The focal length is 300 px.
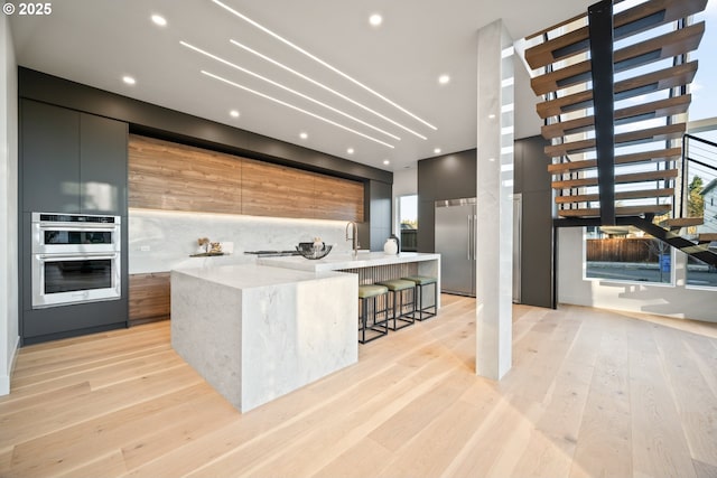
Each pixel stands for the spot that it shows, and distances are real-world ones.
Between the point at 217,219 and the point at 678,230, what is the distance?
6.27 m

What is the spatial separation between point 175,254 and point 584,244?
6407 mm

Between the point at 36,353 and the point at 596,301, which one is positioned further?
the point at 596,301

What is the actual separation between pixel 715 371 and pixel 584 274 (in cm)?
260

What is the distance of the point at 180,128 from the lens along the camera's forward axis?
4004 mm

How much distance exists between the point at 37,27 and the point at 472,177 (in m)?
5.86

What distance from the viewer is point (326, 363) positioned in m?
2.39

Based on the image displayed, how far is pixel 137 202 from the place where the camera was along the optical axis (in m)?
3.82

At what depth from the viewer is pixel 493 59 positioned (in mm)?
2402

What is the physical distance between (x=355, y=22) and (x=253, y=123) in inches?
98.6

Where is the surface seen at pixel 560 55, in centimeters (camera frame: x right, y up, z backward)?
(183, 166, -269)

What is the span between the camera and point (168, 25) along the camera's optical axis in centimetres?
240

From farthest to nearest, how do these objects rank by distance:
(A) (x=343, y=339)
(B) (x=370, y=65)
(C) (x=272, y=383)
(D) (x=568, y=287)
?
(D) (x=568, y=287)
(B) (x=370, y=65)
(A) (x=343, y=339)
(C) (x=272, y=383)

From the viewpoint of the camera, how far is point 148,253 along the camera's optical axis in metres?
4.05

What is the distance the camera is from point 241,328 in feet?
6.08

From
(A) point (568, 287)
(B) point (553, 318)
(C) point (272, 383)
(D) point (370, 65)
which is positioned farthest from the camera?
(A) point (568, 287)

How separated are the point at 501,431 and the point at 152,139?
493cm

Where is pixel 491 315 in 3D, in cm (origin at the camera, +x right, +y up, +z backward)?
(107, -62, -241)

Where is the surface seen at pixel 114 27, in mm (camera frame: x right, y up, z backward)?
(-1983, 1723, -2424)

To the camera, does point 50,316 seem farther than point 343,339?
Yes

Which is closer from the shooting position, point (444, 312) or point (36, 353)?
point (36, 353)

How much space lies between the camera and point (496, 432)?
1.71 metres

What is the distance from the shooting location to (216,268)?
10.1ft
